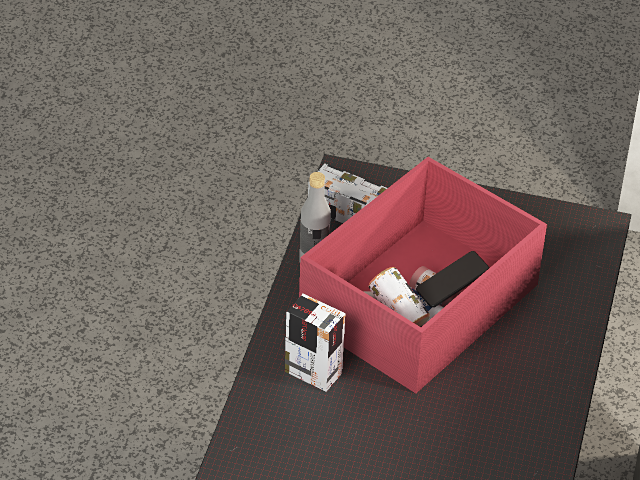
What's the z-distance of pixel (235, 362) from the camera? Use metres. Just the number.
4.92

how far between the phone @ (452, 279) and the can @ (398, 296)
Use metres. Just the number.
0.15

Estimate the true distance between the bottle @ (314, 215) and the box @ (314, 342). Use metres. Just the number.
0.32

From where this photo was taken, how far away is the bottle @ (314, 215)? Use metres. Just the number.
3.98

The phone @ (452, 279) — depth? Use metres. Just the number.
3.94

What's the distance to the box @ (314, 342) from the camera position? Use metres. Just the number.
3.77

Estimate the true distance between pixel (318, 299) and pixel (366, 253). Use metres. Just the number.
0.21

